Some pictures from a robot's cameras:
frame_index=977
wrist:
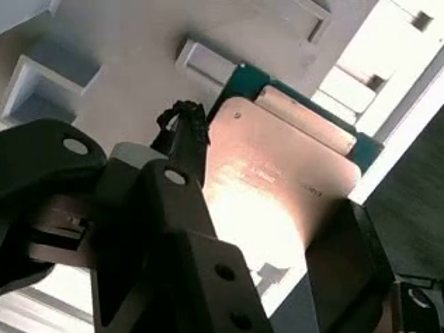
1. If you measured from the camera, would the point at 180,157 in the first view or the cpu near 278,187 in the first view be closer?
The point at 180,157 in the first view.
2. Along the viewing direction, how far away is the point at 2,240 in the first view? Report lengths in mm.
98 millimetres.
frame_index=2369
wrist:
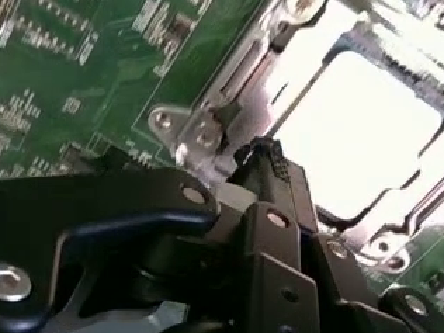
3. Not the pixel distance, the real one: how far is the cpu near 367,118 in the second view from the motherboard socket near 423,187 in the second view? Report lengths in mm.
32 millimetres.
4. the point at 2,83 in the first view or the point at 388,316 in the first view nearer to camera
The point at 388,316 in the first view.
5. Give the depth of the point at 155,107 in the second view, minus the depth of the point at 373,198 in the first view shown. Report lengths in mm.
-1123 millimetres.
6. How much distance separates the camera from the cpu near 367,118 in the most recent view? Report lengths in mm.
160 millimetres.
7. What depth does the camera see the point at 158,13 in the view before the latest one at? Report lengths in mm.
299 millimetres.
